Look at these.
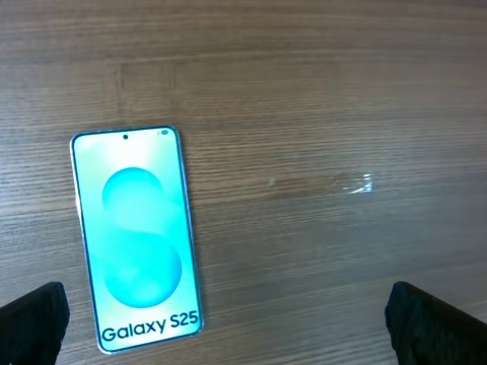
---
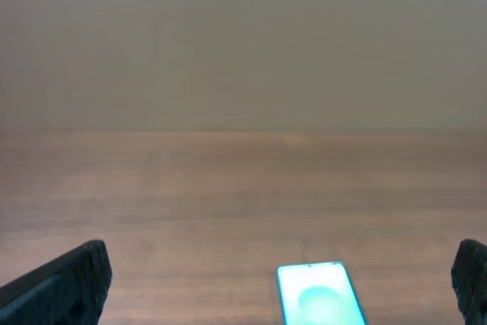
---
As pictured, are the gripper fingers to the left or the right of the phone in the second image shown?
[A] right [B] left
[B] left
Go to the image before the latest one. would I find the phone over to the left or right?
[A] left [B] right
[A] left
